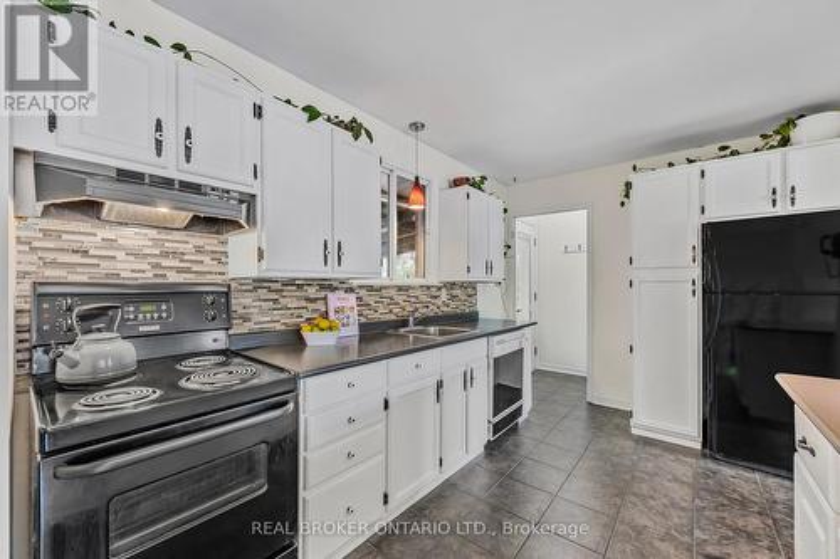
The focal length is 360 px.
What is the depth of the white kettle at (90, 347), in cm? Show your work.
Edge pixels: (52, 352), (136, 351)
Actual size ≈ 29.3 cm
Apparent size = √((136 - 52)² + (352 - 351)²) = 84 px
Depth = focal length · actual size / apparent size = 360 · 29.3 / 84 = 125.6 cm
